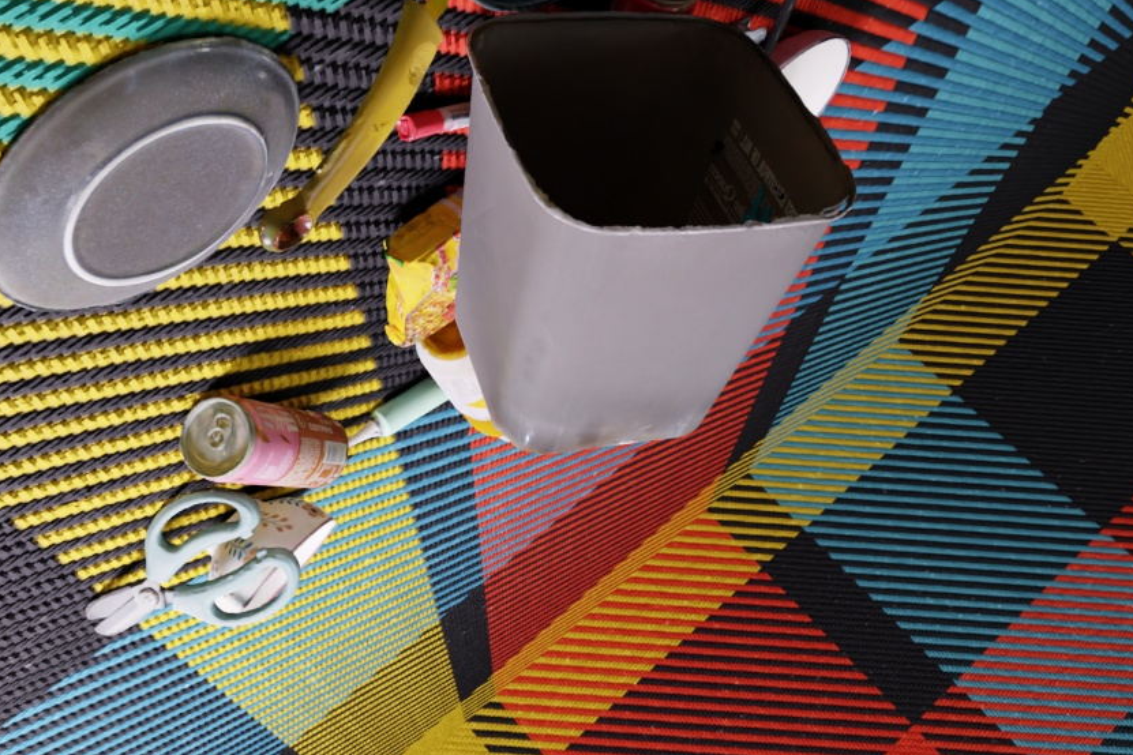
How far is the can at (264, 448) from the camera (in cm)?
88.7
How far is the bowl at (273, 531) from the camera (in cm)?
99.8
